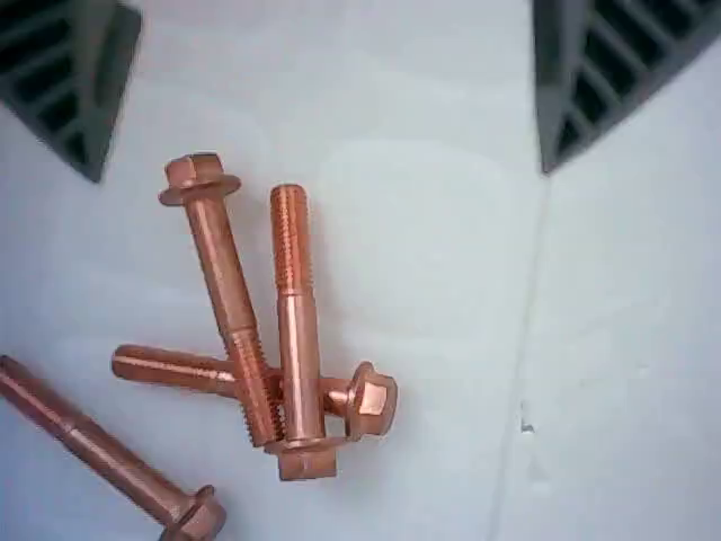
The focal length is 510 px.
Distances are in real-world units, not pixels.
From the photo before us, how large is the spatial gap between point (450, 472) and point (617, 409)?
3.26 inches

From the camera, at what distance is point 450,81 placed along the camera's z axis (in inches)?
9.72

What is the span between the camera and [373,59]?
0.818 ft

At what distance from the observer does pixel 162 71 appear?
9.84 inches

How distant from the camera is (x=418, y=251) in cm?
24.5

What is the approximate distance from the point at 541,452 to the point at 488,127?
0.154m

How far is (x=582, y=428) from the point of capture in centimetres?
23.6

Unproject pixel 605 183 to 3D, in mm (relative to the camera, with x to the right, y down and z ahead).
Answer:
(116, -39, 241)

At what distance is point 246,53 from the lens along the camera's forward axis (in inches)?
9.82

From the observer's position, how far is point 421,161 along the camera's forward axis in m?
0.248

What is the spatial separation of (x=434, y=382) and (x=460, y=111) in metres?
0.130

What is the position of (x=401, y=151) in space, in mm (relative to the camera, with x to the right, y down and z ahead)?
(20, -56, 248)

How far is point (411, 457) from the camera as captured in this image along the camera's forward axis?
0.231m

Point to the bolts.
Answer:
(296, 337)

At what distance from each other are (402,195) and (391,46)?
0.073 meters
